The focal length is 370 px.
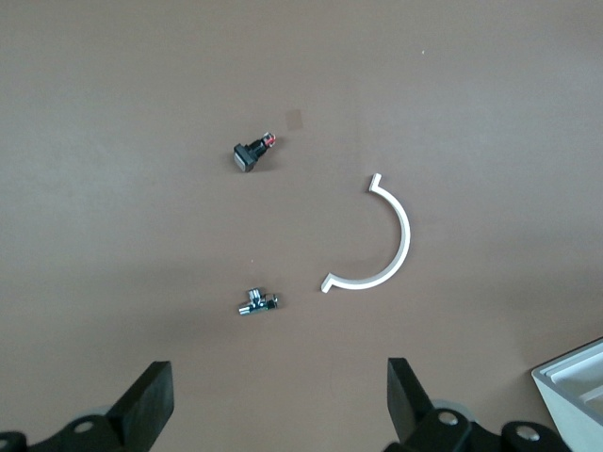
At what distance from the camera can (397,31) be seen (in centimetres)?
53.5

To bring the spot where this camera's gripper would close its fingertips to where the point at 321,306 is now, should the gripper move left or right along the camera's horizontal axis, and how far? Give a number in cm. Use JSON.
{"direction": "right", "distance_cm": 3.7}

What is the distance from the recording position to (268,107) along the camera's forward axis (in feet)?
1.79

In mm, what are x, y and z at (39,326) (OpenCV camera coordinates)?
(-421, 153, 574)

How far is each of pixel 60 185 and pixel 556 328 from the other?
807 millimetres

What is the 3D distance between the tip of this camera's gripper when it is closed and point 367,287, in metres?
0.42

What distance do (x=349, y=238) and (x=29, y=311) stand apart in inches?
20.32

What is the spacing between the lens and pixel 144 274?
1.862 ft

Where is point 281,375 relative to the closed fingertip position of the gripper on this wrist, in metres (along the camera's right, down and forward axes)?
(-0.027, 0.170, 0.418)

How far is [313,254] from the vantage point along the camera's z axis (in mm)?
565

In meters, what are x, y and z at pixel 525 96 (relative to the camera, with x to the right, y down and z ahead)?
(0.331, -0.201, 0.543)

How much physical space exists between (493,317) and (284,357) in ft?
1.11

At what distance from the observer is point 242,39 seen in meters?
0.54

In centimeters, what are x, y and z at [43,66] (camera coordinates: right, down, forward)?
(-38.8, -24.4, 53.9)

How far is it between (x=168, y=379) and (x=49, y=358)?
57.1 centimetres

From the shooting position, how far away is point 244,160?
0.51 m

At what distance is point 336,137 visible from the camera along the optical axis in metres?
0.55

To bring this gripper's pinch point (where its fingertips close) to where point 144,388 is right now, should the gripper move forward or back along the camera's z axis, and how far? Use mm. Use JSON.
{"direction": "back", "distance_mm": 37}

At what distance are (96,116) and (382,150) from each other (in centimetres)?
43.3

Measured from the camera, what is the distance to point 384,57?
1.766 feet

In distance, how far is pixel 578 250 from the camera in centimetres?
56.4

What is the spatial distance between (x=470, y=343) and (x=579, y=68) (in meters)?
0.45
